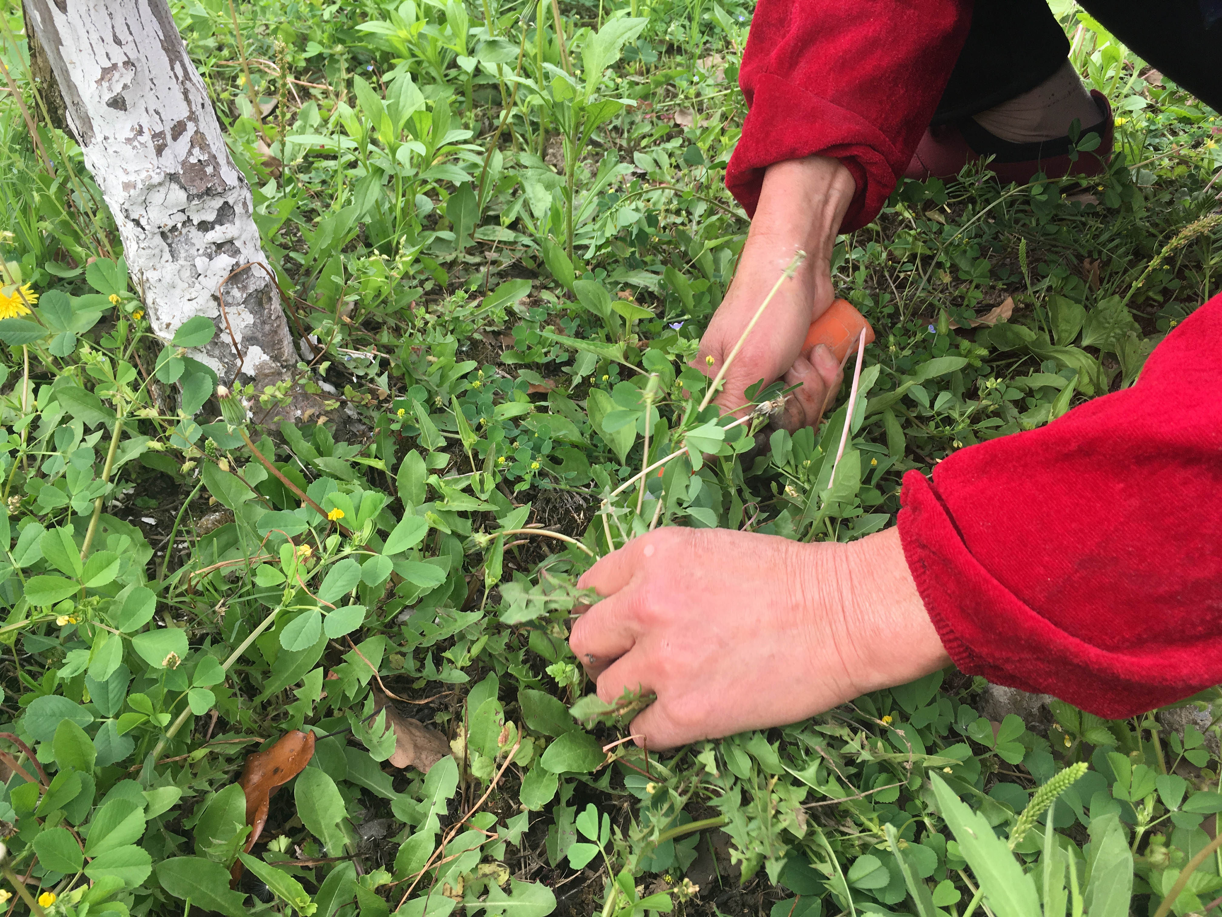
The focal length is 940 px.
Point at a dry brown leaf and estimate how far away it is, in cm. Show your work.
Position in the image: (270, 780)
Edges: (230, 874), (296, 730)
Size in pixels = sqrt((296 - 230)^2 + (874 - 730)^2) = 158 px
Physical size: about 6.3 cm
Distance from the camera = focal length * physical size / size in pixels = 940 * 6.3 / 158 = 37.5 cm
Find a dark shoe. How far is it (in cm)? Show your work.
Position in the image: (1009, 156)
Edges: (912, 158), (1110, 146)
Size in pixels = sqrt((1110 - 912)^2 + (158 - 146)^2) = 198 px
Physical size: about 14.2 cm
Distance from the camera = focal length * physical size / size in pixels = 940 * 14.2 / 198 = 67.4 cm
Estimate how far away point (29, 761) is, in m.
0.343
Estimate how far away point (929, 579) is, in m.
0.341
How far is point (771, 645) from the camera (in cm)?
36.1
